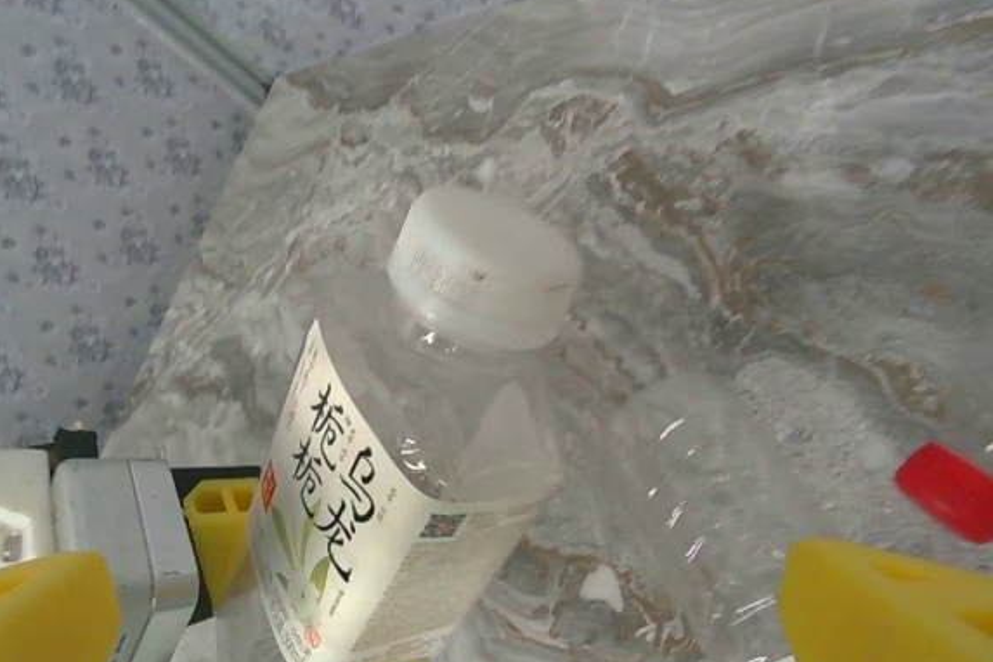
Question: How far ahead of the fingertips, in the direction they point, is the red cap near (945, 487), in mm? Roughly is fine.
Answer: 100 millimetres.

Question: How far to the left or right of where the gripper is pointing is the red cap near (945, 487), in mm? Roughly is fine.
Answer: 160 millimetres right.

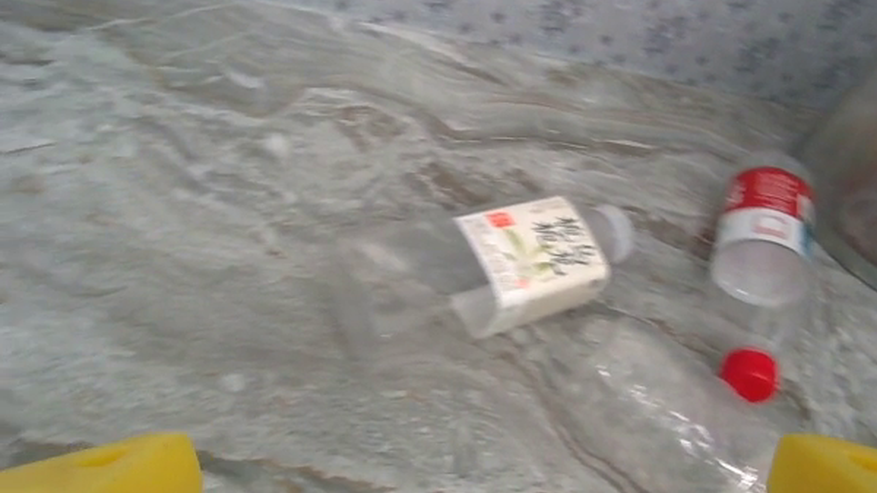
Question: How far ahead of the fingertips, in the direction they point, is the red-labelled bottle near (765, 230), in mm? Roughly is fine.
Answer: 293 millimetres.

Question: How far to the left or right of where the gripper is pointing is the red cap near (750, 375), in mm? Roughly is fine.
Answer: 158 millimetres right.

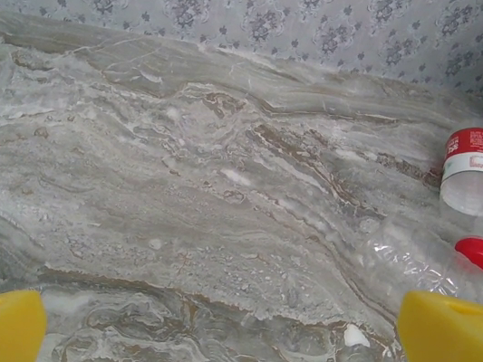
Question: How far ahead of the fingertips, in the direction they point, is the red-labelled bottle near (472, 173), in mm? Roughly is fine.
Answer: 273 millimetres.

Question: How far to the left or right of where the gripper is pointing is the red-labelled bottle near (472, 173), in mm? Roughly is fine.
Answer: 268 millimetres right.

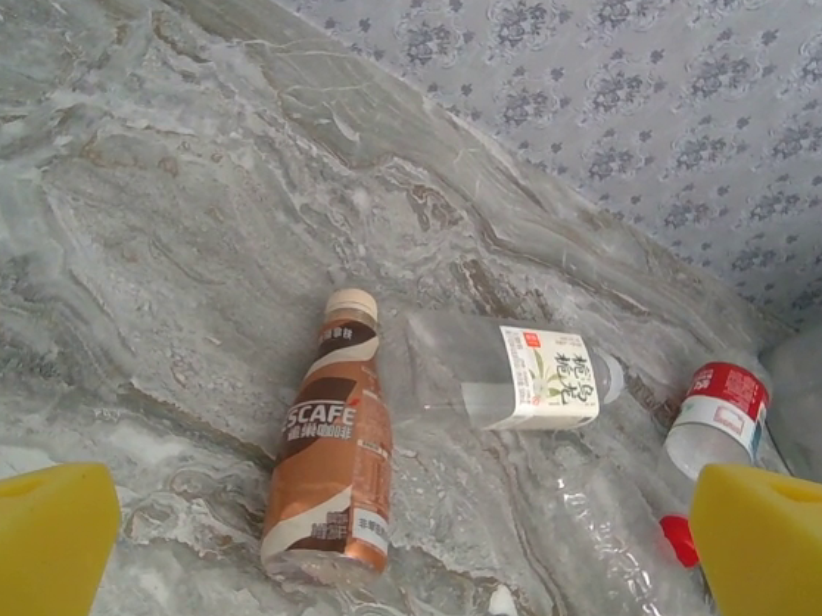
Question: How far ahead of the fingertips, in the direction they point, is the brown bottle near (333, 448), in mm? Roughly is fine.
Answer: 145 millimetres.

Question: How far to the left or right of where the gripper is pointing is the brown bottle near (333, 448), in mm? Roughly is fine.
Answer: 32 millimetres left.

